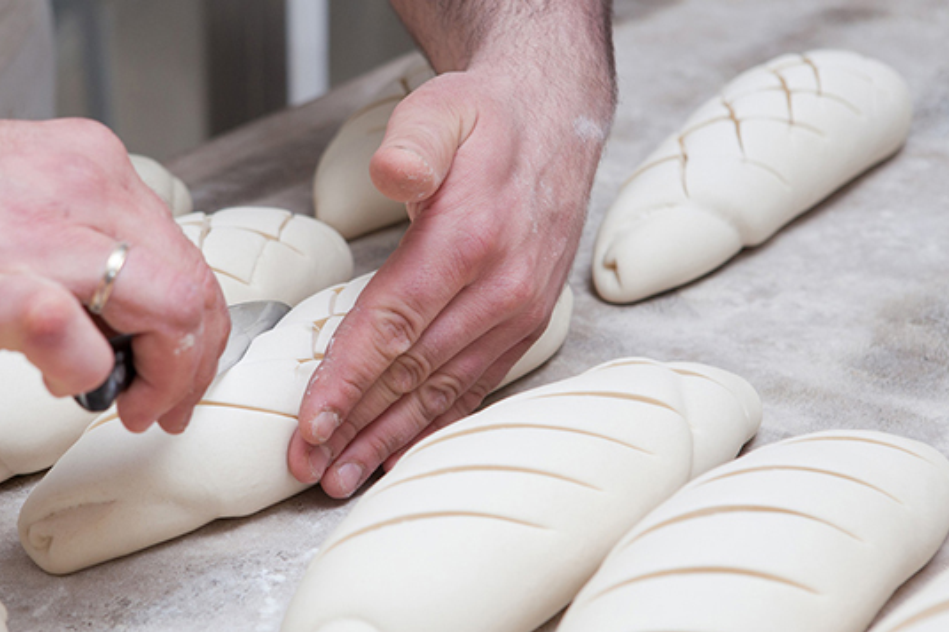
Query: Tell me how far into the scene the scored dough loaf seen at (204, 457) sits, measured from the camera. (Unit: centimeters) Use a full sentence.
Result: The estimated depth of the scored dough loaf seen at (204, 457) from the camera is 60.8 cm.
